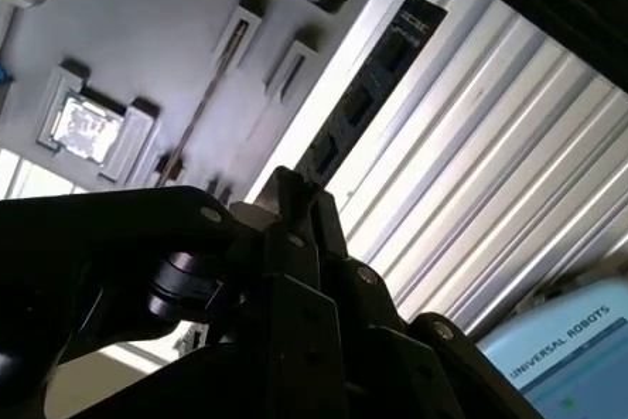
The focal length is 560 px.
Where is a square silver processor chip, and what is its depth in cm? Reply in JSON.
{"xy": [85, 129], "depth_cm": 34.1}
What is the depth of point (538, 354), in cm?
38.1
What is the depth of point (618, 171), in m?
0.356
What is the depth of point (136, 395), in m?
0.073
